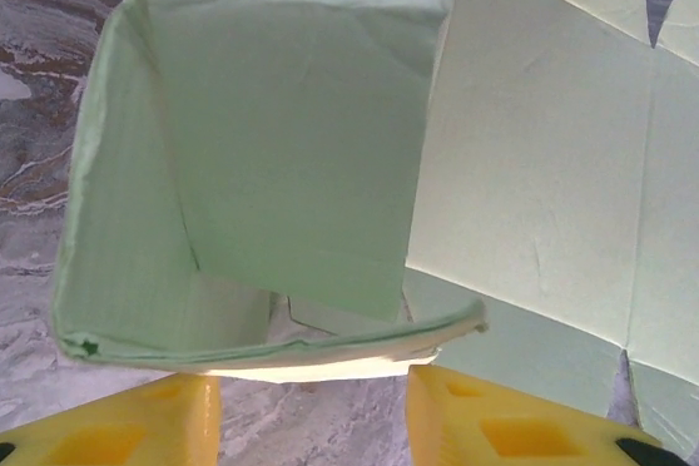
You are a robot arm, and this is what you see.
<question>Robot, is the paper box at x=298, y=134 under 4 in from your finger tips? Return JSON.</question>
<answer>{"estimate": true}</answer>
